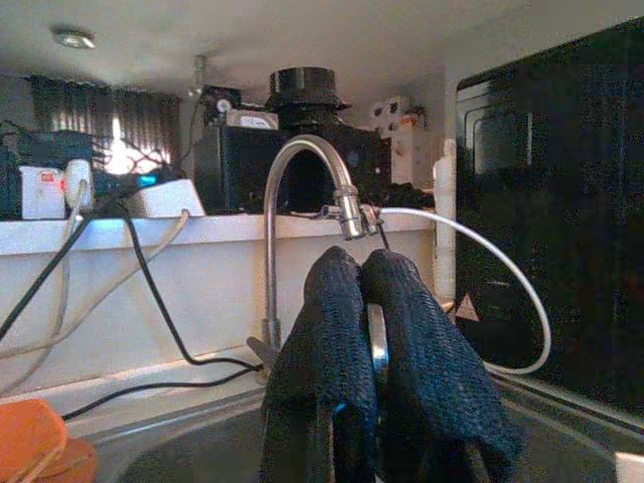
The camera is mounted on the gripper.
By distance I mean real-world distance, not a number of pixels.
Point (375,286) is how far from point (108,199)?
0.489m.
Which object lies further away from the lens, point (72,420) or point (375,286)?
Point (72,420).
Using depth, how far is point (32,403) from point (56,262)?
0.137m.
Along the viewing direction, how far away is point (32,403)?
0.386m.
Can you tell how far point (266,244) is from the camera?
0.555m.
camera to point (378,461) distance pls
0.065m.
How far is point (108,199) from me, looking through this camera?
0.484m.
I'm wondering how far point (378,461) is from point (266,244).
0.499m.
